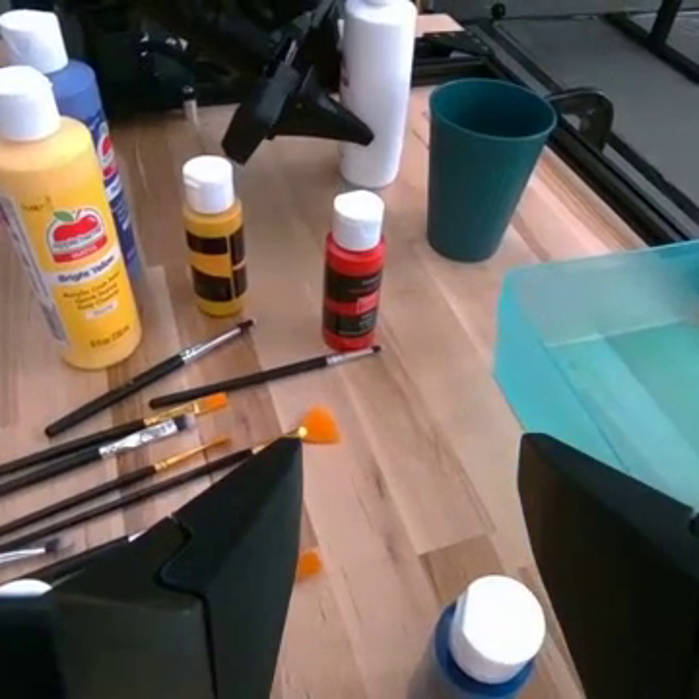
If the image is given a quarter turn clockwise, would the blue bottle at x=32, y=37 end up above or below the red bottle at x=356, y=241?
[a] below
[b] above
[b] above
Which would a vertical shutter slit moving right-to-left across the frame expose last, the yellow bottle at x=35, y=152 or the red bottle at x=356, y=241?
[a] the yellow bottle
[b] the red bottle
[a] the yellow bottle
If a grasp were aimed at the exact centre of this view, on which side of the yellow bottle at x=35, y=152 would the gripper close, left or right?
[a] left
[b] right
[b] right
